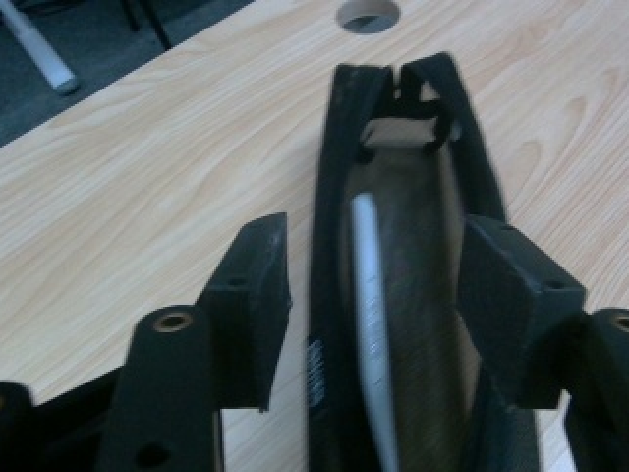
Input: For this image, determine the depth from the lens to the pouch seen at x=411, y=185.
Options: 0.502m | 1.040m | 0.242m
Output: 0.242m
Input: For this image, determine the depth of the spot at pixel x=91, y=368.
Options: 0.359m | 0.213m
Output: 0.213m
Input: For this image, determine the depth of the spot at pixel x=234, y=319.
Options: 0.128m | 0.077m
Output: 0.077m
